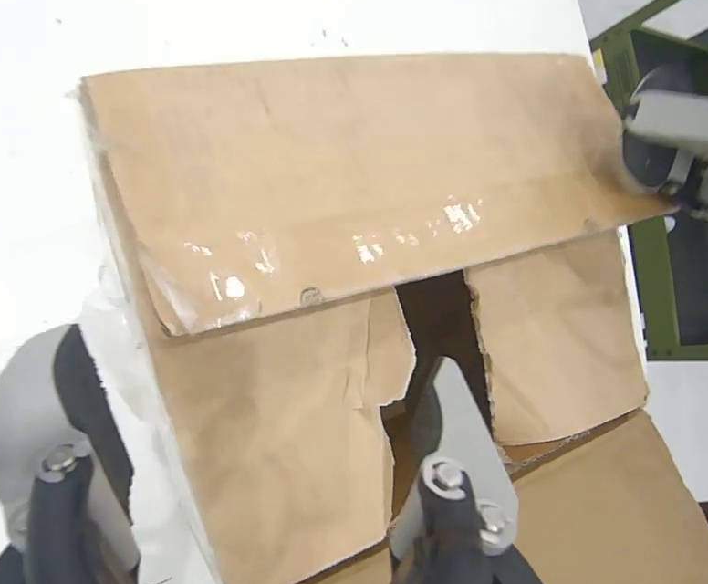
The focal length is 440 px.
- Going by depth from the camera, is pixel 224,5 the nearer one relative to the green metal rack at pixel 701,313? (Y/N)
- Y
- So how far is pixel 259,332 from pixel 676,488? Use mm.
- approx. 284 mm
- The green metal rack at pixel 701,313 is how far from pixel 599,403? Use mm.
- approx. 950 mm
- Tell me the distance from the camera to pixel 259,332. Use mm.
- approx. 180 mm
